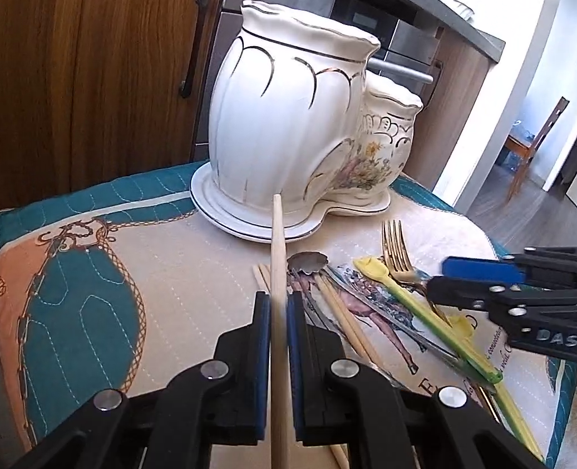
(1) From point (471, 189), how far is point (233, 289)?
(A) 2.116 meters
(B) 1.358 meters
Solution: (B)
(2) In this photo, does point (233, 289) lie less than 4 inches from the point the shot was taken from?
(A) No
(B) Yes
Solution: (A)
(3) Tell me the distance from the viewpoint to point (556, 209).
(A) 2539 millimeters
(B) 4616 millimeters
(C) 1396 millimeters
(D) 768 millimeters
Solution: (A)
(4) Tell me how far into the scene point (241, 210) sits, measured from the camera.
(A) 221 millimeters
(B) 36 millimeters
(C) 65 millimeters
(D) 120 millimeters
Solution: (A)
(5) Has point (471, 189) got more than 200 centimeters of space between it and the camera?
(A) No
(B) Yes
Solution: (A)
